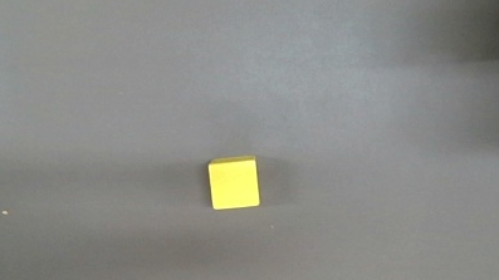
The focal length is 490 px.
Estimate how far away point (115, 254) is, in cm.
57.3
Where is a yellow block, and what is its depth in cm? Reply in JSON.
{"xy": [234, 175], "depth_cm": 51.0}
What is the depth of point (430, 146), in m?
0.552
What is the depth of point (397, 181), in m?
0.558
